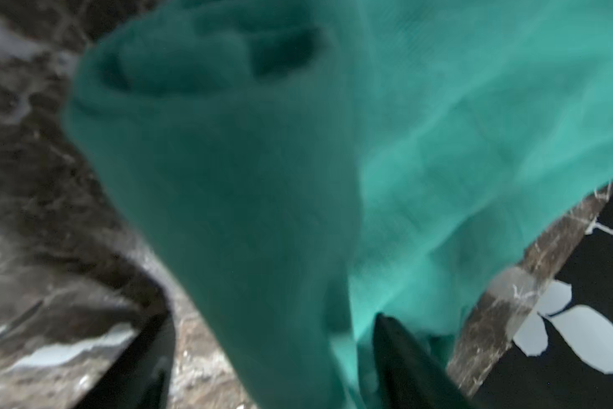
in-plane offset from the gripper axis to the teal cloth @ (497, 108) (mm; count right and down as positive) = 88, -58
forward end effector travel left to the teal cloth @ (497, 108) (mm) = 50
